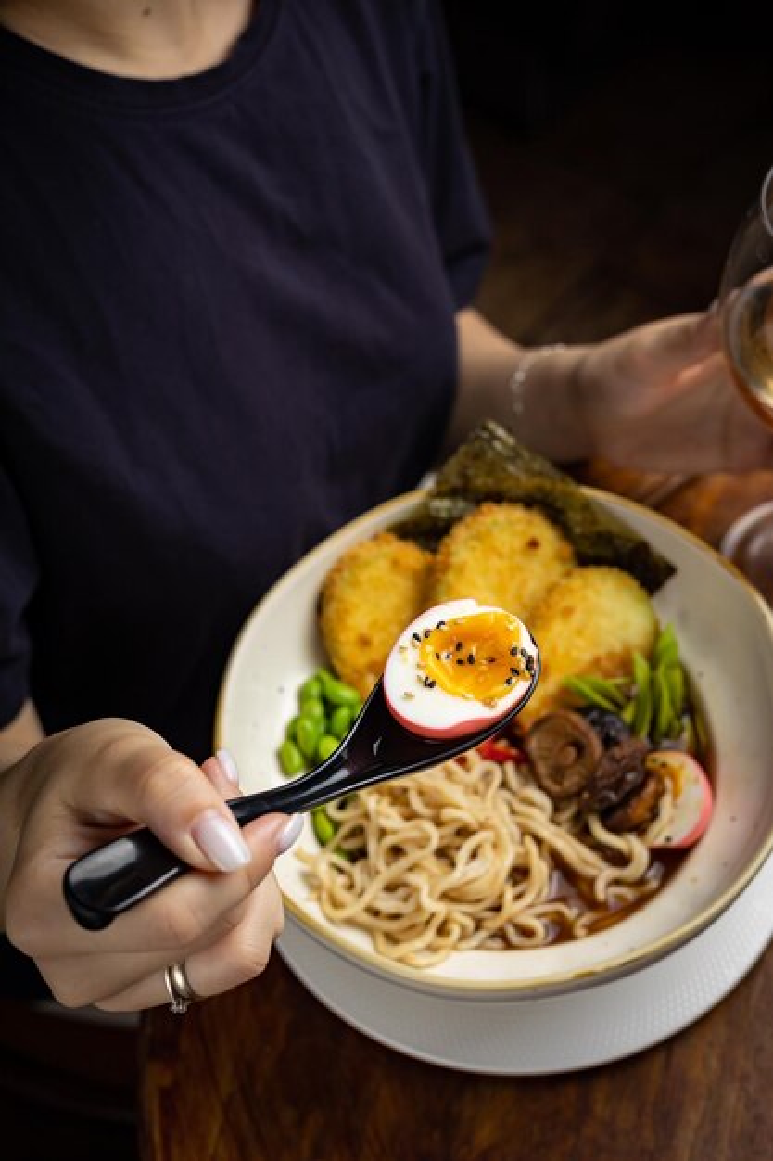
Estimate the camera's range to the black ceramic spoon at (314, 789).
54.6 centimetres.
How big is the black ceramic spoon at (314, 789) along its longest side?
15.1 centimetres.
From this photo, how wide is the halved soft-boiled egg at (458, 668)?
4.1 centimetres.
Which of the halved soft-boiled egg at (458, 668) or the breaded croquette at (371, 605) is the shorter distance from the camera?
The halved soft-boiled egg.
